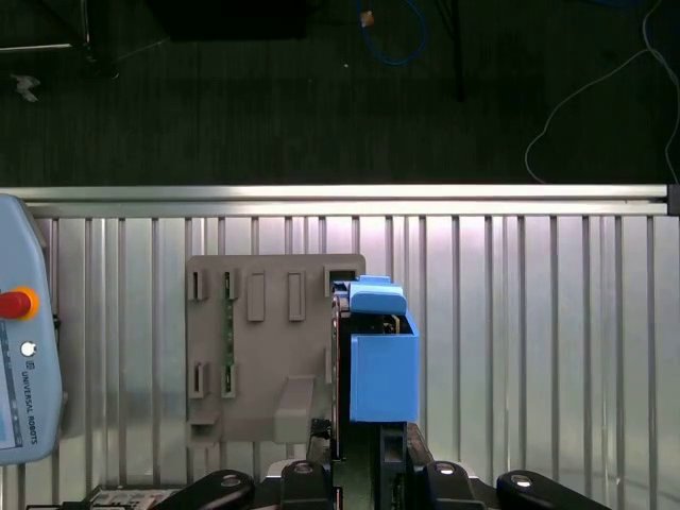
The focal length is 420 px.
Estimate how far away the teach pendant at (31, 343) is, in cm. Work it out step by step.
True size ~ 26.9 cm
Endpoints: (31, 216), (31, 461)
Apparent size = 461 - 216 = 245 px
Distance = focal length * true size / apparent size = 420 * 26.9 / 245 = 46.1 cm
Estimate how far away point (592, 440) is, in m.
0.503
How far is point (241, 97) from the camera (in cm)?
129.9
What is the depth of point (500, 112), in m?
1.319
